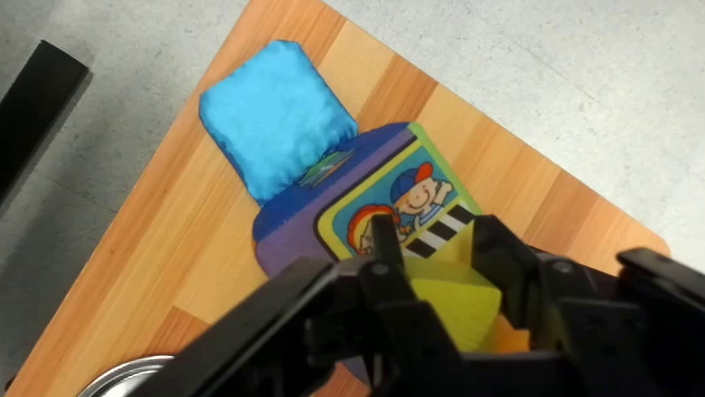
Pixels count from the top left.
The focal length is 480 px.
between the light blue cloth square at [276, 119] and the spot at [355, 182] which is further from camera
the light blue cloth square at [276, 119]
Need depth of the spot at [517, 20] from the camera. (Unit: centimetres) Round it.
86 centimetres
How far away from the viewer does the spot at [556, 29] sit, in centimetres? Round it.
87 centimetres
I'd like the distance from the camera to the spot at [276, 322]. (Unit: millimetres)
99 millimetres
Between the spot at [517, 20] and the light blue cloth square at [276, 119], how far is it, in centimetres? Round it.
74 centimetres
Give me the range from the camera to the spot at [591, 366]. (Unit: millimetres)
87 millimetres
